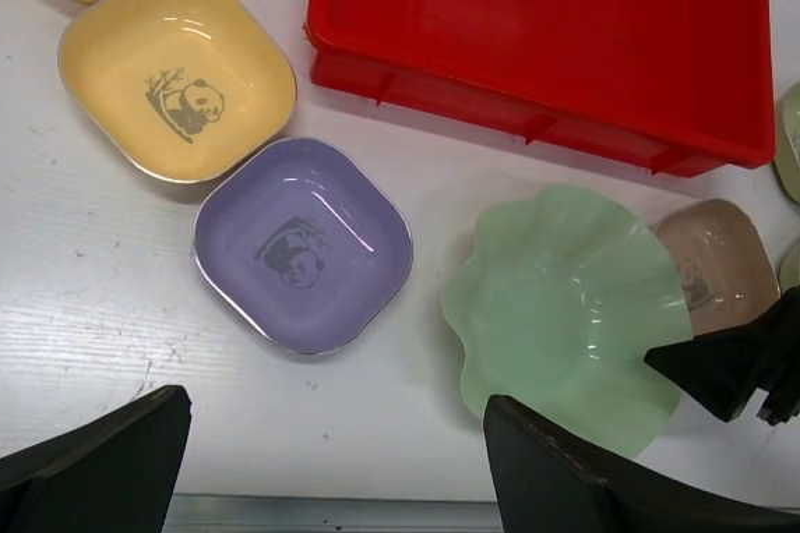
Suppose a robot must pull the yellow plate at column 183, row 80, not push it, so it lines up with the image centre. Which side of the yellow plate at column 183, row 80 should the gripper hold, right or left?
[a] left
[b] right
-> [b]
Would panning the wrist camera slightly left bring the yellow plate at column 183, row 80 nearer the image centre?
[a] no
[b] yes
-> [b]
Suppose the dish at column 559, row 303 gets bumped rightward in the photo. Does that move it toward the centre?
[a] no
[b] yes
-> [a]
